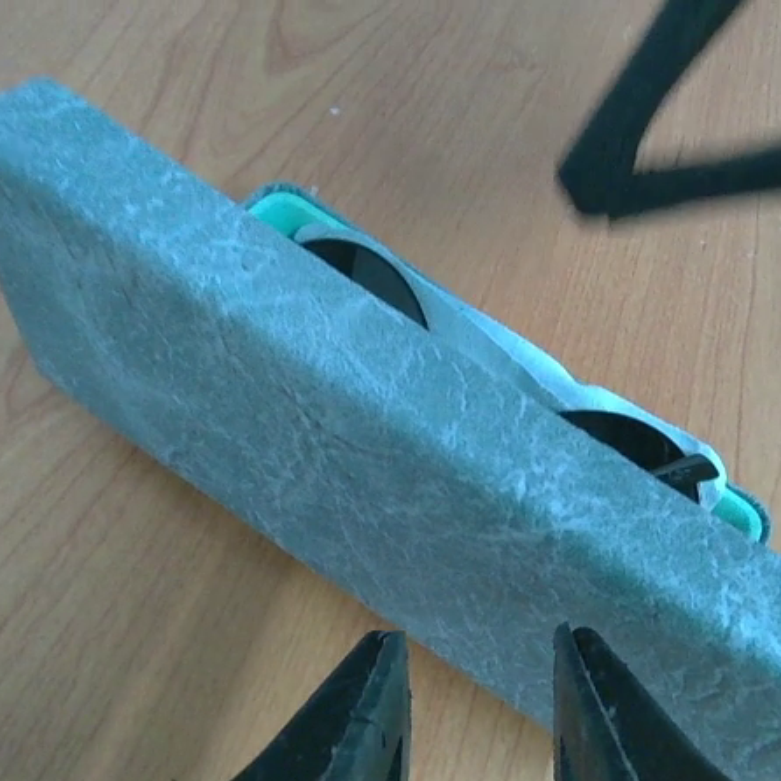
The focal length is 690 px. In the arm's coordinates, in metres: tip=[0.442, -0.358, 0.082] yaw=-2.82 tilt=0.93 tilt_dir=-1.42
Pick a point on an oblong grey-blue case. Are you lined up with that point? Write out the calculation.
Oblong grey-blue case: pixel (408, 473)
Where the gripper would land if lowered vertically: (415, 711)
Offset right in the image ≈ -0.011 m
Offset up in the image ≈ 0.026 m
Image right, in the arm's axes = (cos(yaw), sin(yaw)) = (cos(-2.82), sin(-2.82)) = (-0.949, -0.316)
Image up, in the arm's axes = (-sin(yaw), cos(yaw)) = (0.316, -0.949)
Move = offset right × image right + offset up × image up = -0.011 × (-0.949, -0.316) + 0.026 × (0.316, -0.949) = (0.019, -0.021) m
Target = tip + move = (0.442, -0.358) + (0.019, -0.021) = (0.461, -0.379) m
Distance to move = √(0.019² + (-0.021)²) = 0.028 m
Lined up (within 0.02 m)? 0.028 ≥ 0.02, so no
